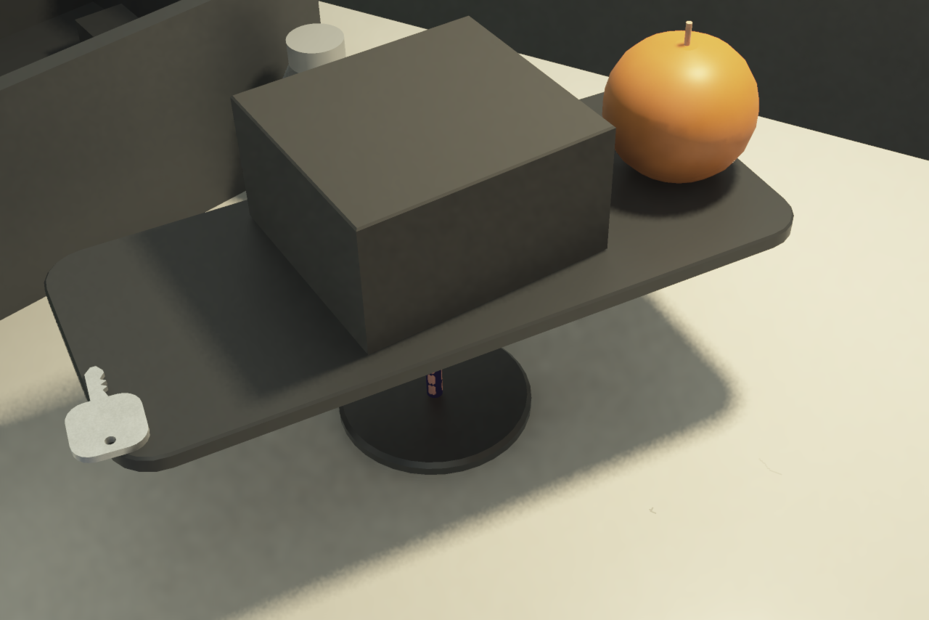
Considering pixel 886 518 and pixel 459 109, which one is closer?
pixel 459 109

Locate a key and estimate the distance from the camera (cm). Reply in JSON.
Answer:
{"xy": [105, 422], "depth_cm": 45.1}

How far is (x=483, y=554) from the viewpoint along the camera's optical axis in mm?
529

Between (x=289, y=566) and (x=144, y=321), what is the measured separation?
0.389 ft

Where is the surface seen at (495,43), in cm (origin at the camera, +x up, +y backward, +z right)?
(11.0, -52.7, 1.3)

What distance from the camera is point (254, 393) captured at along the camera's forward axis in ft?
1.523

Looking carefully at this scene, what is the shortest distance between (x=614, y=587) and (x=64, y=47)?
537mm

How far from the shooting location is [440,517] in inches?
21.41

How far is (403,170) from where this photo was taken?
462 millimetres

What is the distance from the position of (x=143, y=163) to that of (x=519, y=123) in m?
0.256

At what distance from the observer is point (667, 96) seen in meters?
0.513

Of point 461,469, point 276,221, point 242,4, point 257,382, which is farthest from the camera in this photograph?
point 242,4

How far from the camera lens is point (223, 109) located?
67.9 cm

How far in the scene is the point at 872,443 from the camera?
22.44 inches

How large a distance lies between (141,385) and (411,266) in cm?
11.0

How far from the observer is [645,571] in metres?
0.521

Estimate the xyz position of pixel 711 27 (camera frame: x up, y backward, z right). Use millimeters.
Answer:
(253, -1136, 221)
